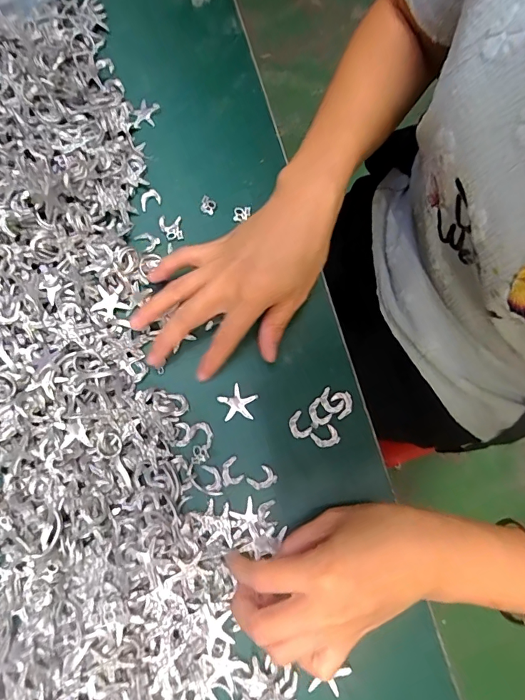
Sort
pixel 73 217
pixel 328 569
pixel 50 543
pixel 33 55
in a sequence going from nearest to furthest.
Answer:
pixel 328 569 < pixel 50 543 < pixel 73 217 < pixel 33 55

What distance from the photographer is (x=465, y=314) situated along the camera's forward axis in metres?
0.356

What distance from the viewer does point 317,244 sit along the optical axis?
0.294 m

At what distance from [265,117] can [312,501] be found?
32.7cm

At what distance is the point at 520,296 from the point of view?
22.9 centimetres

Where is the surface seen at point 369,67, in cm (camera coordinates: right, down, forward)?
(8.2, -21.7, 33.1)

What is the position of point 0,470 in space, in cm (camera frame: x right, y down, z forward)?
(-18.6, 8.5, 30.6)

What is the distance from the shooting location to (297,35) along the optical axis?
4.317ft

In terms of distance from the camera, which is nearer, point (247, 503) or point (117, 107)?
point (247, 503)

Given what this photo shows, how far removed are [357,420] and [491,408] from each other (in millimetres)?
177

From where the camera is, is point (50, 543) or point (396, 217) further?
point (396, 217)

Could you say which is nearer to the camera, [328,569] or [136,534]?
[328,569]

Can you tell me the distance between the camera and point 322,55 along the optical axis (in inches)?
49.92

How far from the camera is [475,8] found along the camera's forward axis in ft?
0.729

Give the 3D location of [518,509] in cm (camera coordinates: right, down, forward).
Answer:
(59.4, 37.0, 100.2)

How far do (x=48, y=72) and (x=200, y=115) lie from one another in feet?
0.429

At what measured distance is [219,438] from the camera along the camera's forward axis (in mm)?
321

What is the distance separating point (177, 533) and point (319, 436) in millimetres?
120

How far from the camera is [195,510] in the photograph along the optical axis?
0.308m

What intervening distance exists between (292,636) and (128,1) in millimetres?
546

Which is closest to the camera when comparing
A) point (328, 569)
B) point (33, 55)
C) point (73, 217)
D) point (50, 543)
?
point (328, 569)

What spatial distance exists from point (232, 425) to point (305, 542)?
0.318 ft

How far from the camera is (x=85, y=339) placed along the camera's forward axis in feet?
1.063
